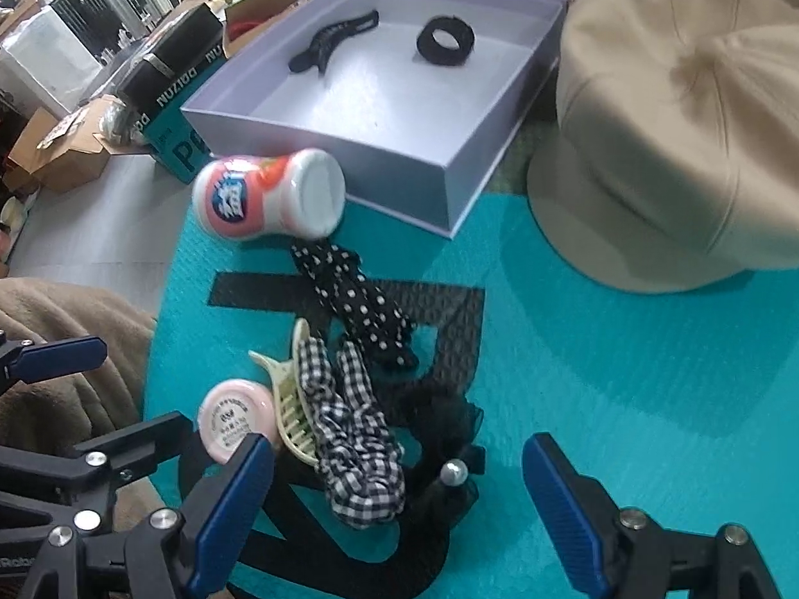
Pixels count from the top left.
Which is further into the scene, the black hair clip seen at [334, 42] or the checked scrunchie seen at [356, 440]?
The black hair clip is farther.
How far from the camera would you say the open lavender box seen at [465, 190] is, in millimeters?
Depth: 200 mm.
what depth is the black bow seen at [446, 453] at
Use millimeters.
Approximately 169 mm.
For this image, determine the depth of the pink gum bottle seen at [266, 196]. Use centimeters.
It's roughly 19.0 cm from the lens.
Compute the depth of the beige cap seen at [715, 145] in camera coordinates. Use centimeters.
Looks like 11.3 cm.
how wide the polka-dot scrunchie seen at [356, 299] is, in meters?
Just about 0.026 m.
